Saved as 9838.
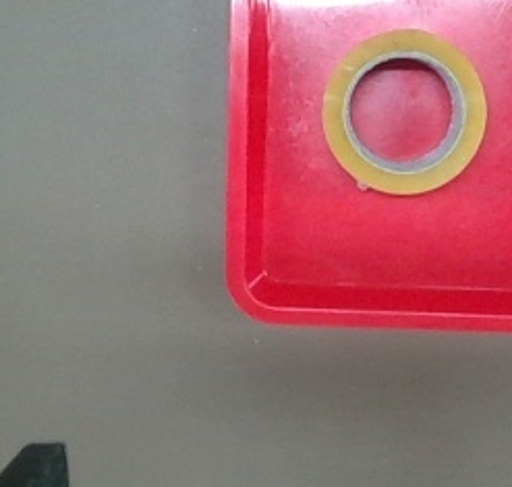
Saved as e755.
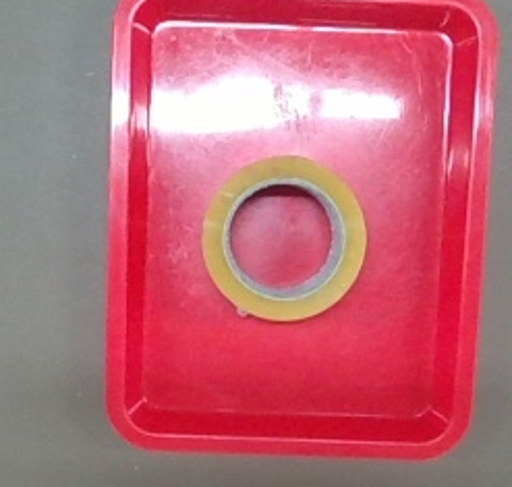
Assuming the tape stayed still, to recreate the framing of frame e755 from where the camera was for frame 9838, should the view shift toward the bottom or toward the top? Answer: Toward the top
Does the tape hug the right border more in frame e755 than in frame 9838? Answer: No
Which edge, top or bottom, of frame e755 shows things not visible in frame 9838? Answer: Top
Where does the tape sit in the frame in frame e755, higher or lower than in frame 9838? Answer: Lower
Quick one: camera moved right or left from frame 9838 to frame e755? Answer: Right
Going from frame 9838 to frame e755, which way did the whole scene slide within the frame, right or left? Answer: Left
